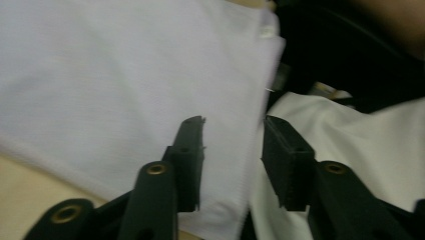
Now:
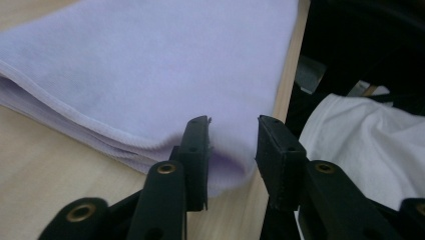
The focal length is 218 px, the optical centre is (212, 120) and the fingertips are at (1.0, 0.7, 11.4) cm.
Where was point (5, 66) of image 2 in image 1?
out of view
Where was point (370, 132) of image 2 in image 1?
[322, 127]
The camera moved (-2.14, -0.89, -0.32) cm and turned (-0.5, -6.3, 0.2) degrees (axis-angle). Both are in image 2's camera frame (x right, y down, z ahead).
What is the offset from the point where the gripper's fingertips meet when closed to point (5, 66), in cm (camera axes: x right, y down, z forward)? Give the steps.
Match in image 1: out of view, so can't triangulate
Depth: about 11.8 cm
Right of the camera = (x - centre x) * depth / focal length = (5 - 212) * 11.8 / 218 = -11.2 cm
Down from the camera = (y - centre y) * depth / focal length = (66 - 120) * 11.8 / 218 = -2.9 cm
From the fingertips = (right, down, depth) - fingertips = (-11.2, -2.9, 11.8) - (1.0, 0.7, 11.4) = (-12.2, -3.6, 0.4) cm
Between the fingers? no
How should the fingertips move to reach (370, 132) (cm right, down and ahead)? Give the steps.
Match in image 1: (322, 127)
Lens distortion: small
Without the rotation = (322, 127) rotated by (0.5, 6.3, -0.2) degrees = (354, 125)
Disparity in x = 354 - 370 = -16 px
Pixels from centre = 354 - 212 = 142 px
Depth = (focal length * move right - pixels from centre * move ahead) / disparity = (218 * (-2.14) - 142 * (-0.32)) / (-16) = (-466.52 - (-45.44)) / (-16) = -421.08 / (-16) = 26.3 cm
Right of the camera: about 19.2 cm
Down from the camera: about 1.5 cm
From the fingertips = (right, down, depth) - fingertips = (19.2, 1.5, 26.3) - (1.0, 0.7, 11.4) = (18.2, 0.8, 14.9) cm
Between the fingers? no
